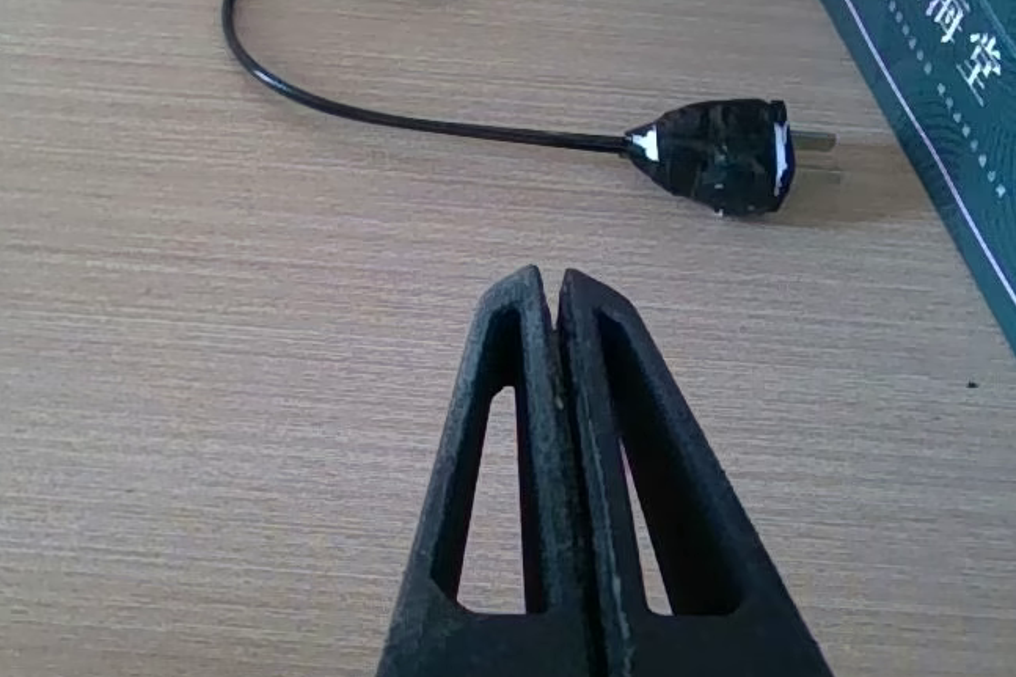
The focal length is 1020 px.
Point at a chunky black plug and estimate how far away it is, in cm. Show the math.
Position in the image: (710, 151)
Opposite edges: (634, 164), (794, 154)
Apparent span = sqrt((794 - 634)^2 + (164 - 154)^2) = 160 px
Actual span: about 4.1 cm
Depth = focal length * actual span / apparent span = 1020 * 4.1 / 160 = 26.1 cm
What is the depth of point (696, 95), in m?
0.303
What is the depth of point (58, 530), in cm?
22.8
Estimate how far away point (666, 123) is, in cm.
26.8
